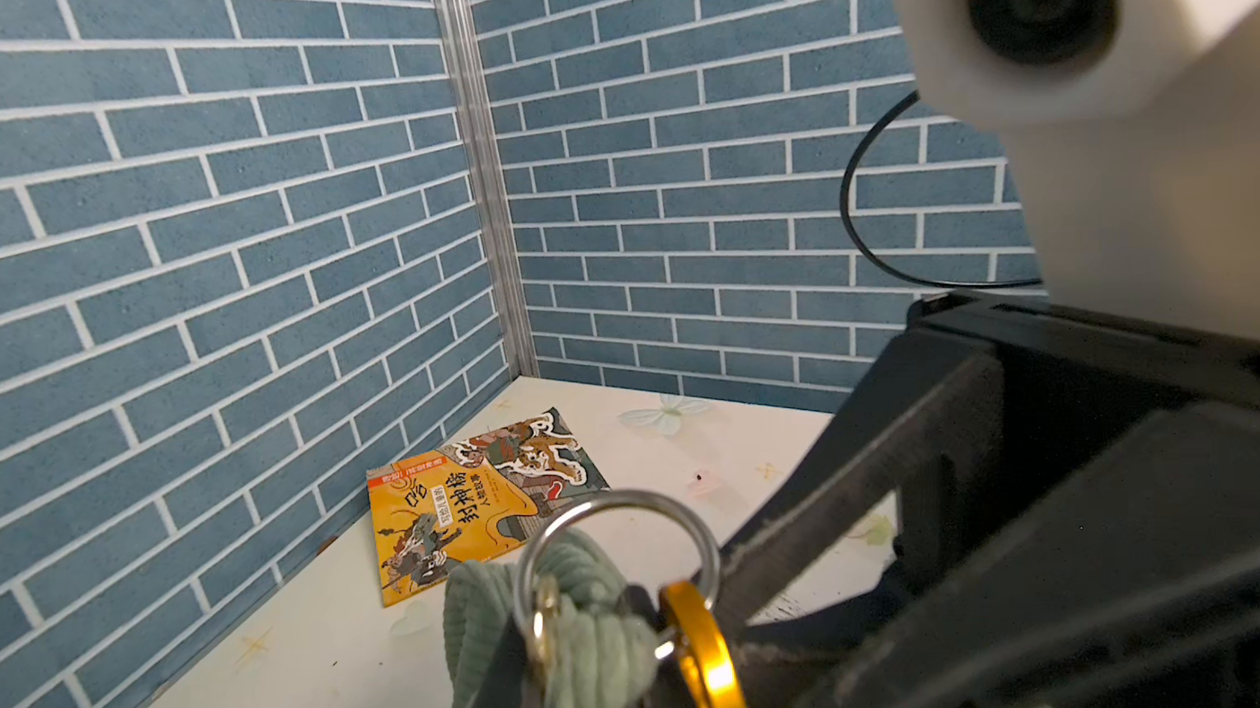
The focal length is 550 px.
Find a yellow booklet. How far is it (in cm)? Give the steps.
Location: (460, 502)
Opposite edges: (376, 540), (581, 446)
Size in pixels = sqrt((581 - 376)^2 + (540 - 446)^2) = 226 px
True size ≈ 22.4 cm
Distance = focal length * true size / size in pixels = 550 * 22.4 / 226 = 54.5 cm
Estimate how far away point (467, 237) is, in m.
0.806
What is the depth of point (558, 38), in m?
0.698
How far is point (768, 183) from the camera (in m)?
0.630
